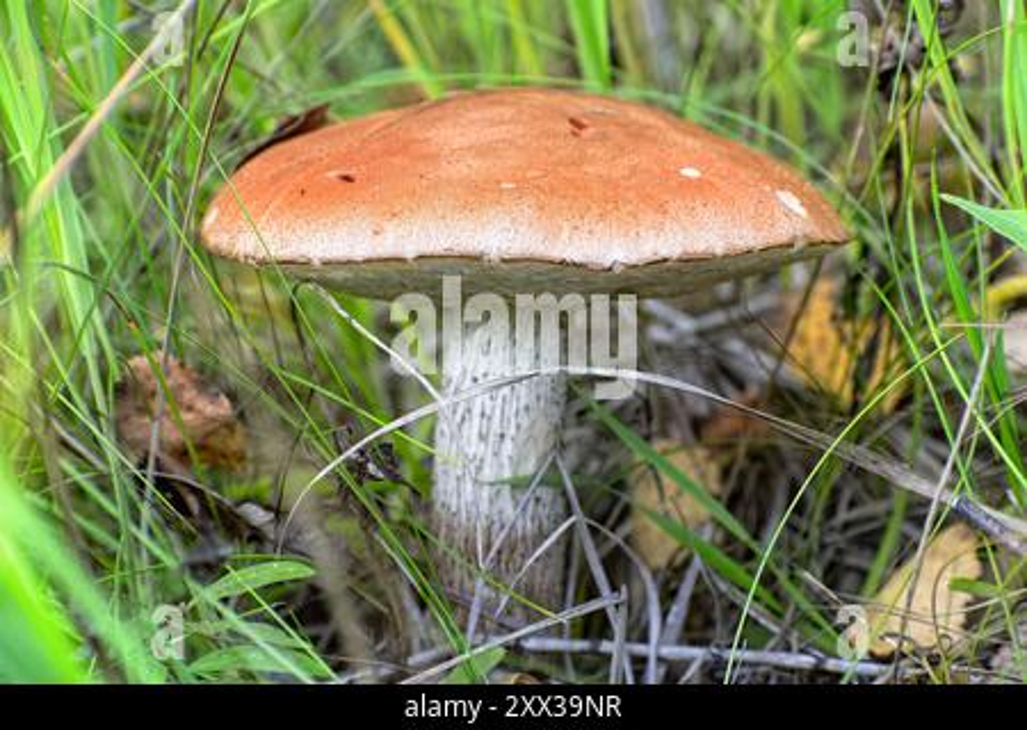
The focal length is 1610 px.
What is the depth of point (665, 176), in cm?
32.4
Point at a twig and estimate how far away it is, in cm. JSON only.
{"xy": [708, 655], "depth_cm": 36.3}
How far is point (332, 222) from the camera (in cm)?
31.5
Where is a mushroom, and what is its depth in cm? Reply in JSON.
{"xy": [510, 245], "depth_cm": 30.5}
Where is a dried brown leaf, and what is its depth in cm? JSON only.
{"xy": [927, 598], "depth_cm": 36.9}
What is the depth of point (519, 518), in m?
0.388
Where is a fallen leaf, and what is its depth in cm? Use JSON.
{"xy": [669, 500], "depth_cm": 41.4}
